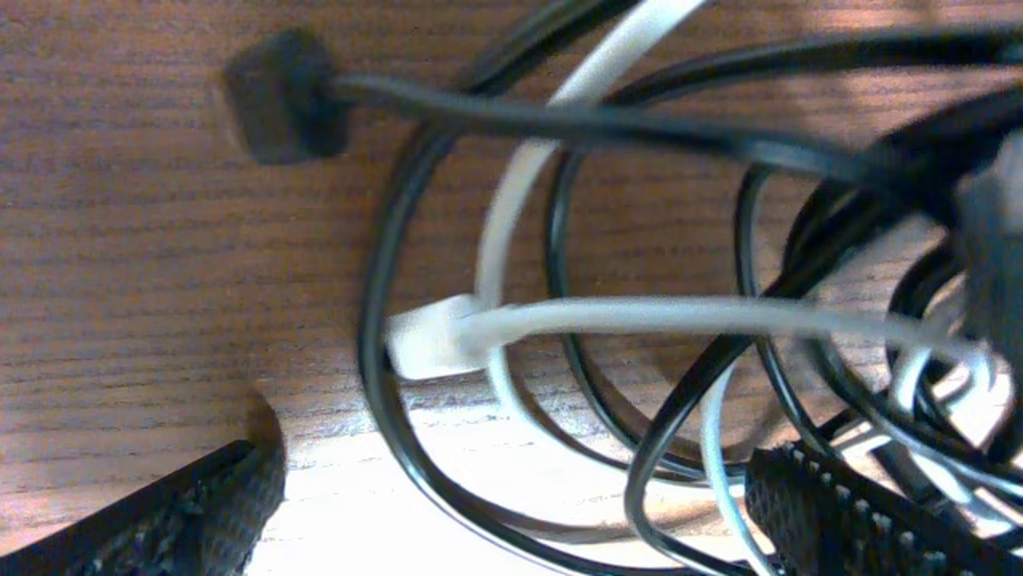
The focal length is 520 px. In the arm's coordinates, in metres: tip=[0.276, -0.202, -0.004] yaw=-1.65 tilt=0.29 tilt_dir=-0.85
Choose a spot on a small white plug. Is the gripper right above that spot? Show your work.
Small white plug: pixel (427, 352)
Where the gripper would land: (501, 444)
Gap right in the picture ≈ -0.014 m
Gap up in the picture ≈ 0.022 m
Picture right, in the arm's axes = (cos(yaw), sin(yaw)) = (cos(-1.65), sin(-1.65)) = (-0.079, -0.997)
Picture up, in the arm's axes = (-sin(yaw), cos(yaw)) = (0.997, -0.079)
Move = gap right × picture right + gap up × picture up = -0.014 × (-0.079, -0.997) + 0.022 × (0.997, -0.079) = (0.023, 0.012) m
Goal = tip + move = (0.276, -0.202) + (0.023, 0.012) = (0.299, -0.190) m
Length of the move = √(0.023² + 0.012²) = 0.026 m
Lined up (within 0.02 m)? 0.026 ≥ 0.02, so no
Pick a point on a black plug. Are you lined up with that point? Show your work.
Black plug: pixel (275, 79)
Where the gripper would land: (501, 444)
Gap right in the picture ≈ -0.035 m
Gap up in the picture ≈ 0.067 m
Picture right, in the arm's axes = (cos(yaw), sin(yaw)) = (cos(-1.65), sin(-1.65)) = (-0.079, -0.997)
Picture up, in the arm's axes = (-sin(yaw), cos(yaw)) = (0.997, -0.079)
Move = gap right × picture right + gap up × picture up = -0.035 × (-0.079, -0.997) + 0.067 × (0.997, -0.079) = (0.070, 0.030) m
Goal = tip + move = (0.276, -0.202) + (0.070, 0.030) = (0.346, -0.172) m
Length of the move = √(0.070² + 0.030²) = 0.076 m
Lined up (within 0.02 m)? 0.076 ≥ 0.02, so no
